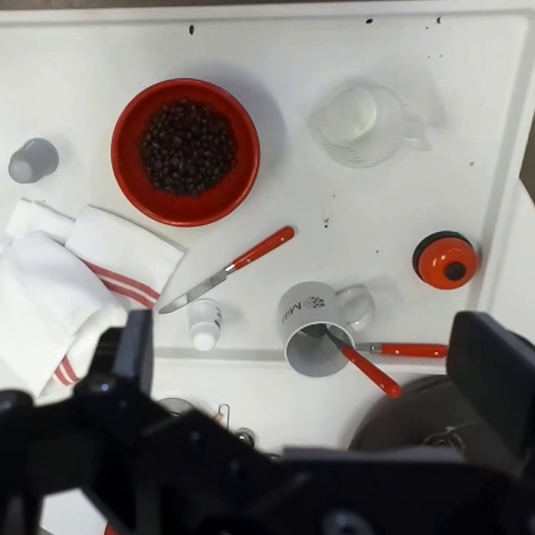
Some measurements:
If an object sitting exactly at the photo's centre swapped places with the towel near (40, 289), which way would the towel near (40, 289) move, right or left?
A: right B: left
A: right
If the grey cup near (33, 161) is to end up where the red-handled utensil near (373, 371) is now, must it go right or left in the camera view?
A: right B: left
A: right
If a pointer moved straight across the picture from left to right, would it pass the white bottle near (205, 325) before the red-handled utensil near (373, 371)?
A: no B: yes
B: yes
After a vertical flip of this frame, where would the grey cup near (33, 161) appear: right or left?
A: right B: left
B: left
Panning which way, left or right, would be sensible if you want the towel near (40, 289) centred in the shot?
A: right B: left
B: left
